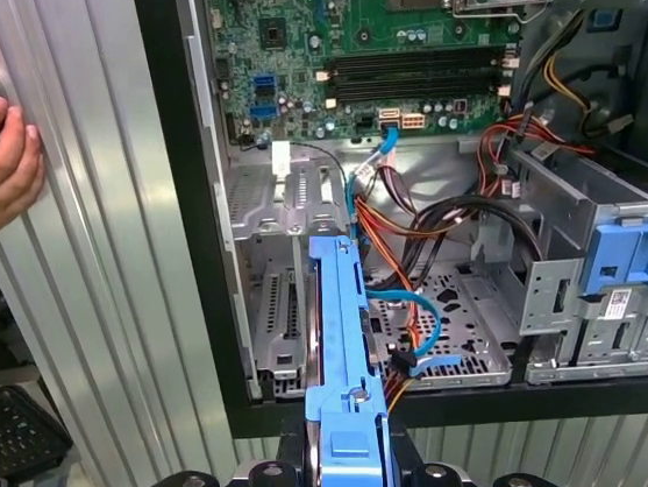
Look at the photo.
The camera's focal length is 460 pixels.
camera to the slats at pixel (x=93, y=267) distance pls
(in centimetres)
Depth: 48 cm.

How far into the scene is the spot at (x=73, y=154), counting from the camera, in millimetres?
422 mm, roughly.

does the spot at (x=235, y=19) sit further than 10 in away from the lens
yes

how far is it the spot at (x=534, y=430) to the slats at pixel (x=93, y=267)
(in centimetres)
Roughly 59 cm in a straight line.

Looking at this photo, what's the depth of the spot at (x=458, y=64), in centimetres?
38 cm.

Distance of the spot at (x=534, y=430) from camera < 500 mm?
no

